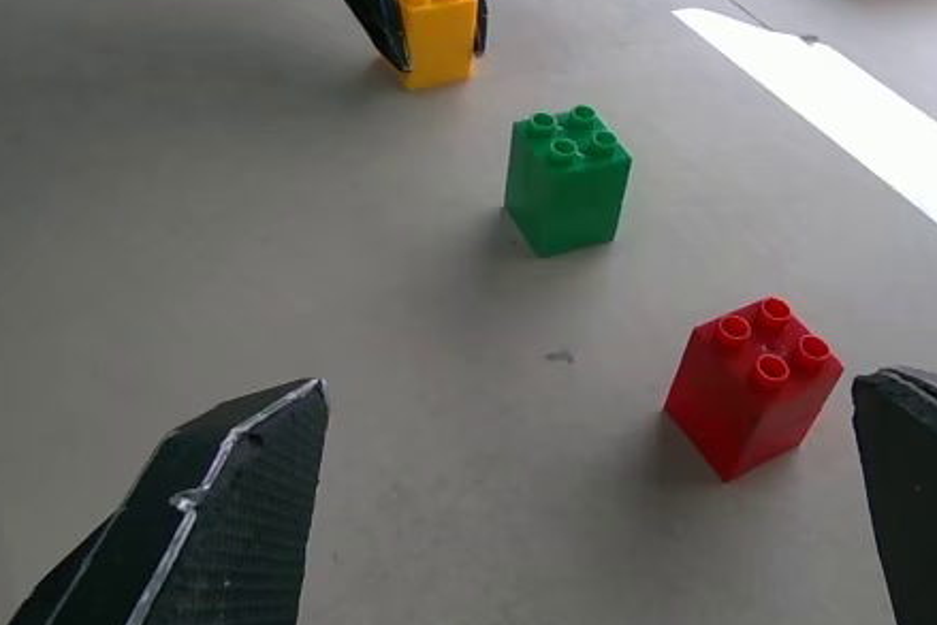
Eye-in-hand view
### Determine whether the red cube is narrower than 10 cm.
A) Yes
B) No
A

